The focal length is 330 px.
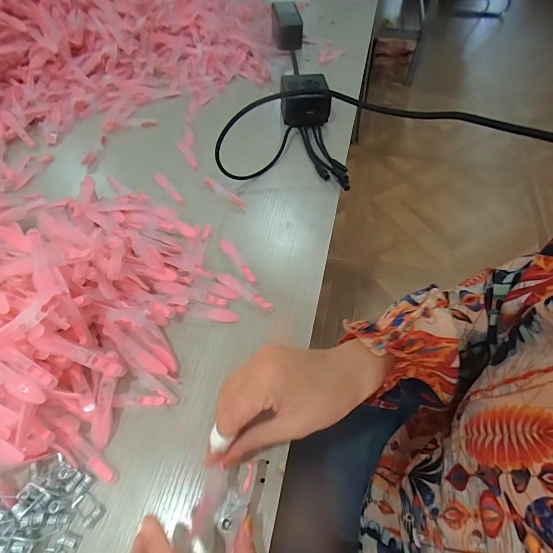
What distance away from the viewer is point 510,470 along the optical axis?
201 millimetres

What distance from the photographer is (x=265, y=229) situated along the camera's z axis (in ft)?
1.376

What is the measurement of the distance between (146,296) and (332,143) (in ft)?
1.244

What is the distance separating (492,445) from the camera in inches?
8.64

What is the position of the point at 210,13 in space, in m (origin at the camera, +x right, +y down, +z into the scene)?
(-0.147, -0.582, 0.728)

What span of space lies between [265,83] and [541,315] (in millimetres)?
621

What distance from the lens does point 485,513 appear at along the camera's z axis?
0.687ft

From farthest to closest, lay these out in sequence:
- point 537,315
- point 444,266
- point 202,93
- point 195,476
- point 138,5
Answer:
point 444,266 > point 138,5 > point 202,93 > point 195,476 > point 537,315

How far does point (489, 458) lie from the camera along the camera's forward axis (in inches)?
8.47

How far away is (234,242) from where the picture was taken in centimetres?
40.1

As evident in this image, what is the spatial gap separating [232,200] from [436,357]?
30.5 centimetres

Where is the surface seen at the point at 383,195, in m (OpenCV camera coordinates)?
(0.491, -0.369, 1.504)

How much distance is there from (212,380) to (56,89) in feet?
1.999

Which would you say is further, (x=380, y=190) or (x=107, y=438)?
(x=380, y=190)

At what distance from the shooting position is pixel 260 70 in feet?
2.156

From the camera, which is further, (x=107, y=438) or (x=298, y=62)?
(x=298, y=62)

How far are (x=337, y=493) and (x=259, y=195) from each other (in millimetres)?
421

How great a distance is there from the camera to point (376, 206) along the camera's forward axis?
1479 mm

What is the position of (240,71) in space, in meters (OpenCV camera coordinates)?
(-0.074, -0.415, 0.666)

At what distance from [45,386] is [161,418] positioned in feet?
0.315

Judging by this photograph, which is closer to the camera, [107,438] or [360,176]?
[107,438]

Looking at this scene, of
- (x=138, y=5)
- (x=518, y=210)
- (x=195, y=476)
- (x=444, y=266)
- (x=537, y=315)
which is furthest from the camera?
(x=518, y=210)

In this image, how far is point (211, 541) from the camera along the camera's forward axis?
0.244m
